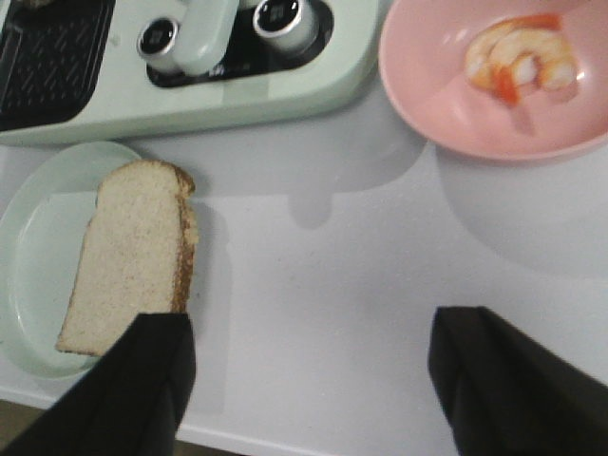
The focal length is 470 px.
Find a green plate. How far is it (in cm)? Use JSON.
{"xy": [47, 216], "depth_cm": 40.0}
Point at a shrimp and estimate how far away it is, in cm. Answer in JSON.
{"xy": [478, 68], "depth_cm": 26.4}
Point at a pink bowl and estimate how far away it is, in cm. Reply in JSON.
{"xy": [427, 33], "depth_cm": 26.0}
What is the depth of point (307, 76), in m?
0.260
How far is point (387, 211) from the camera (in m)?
0.283
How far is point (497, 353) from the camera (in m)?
0.089
